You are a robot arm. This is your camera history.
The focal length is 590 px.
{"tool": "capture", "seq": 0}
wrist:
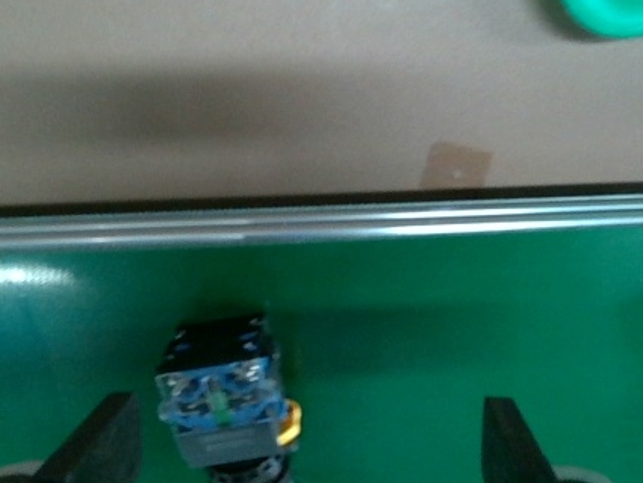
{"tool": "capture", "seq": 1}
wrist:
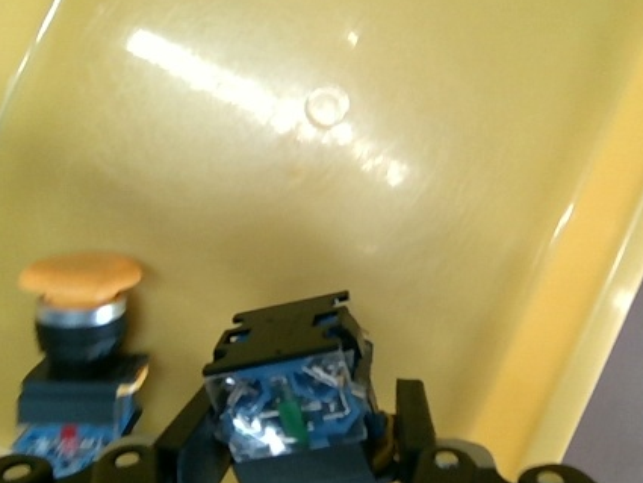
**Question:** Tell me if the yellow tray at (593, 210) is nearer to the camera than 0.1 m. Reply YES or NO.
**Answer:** NO

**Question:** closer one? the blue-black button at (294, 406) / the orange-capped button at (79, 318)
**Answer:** the blue-black button

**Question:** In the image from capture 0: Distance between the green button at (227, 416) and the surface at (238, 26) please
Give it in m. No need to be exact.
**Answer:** approximately 0.15 m

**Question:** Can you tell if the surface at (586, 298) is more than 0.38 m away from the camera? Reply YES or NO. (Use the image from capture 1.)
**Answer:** NO

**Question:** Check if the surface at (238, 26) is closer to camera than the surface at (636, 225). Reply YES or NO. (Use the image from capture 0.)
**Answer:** NO

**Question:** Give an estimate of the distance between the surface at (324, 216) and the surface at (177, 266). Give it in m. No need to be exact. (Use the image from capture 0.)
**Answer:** approximately 0.05 m

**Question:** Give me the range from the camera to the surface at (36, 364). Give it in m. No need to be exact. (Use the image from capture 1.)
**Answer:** approximately 0.23 m

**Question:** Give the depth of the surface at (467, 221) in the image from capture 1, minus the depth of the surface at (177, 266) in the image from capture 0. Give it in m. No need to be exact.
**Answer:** 0.03 m

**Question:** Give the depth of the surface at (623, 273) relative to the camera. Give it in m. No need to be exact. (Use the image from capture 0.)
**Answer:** approximately 0.21 m

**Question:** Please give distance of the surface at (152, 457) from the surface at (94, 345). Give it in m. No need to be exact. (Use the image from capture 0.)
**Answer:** approximately 0.05 m

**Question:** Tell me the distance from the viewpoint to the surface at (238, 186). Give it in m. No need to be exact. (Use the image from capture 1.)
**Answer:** approximately 0.23 m

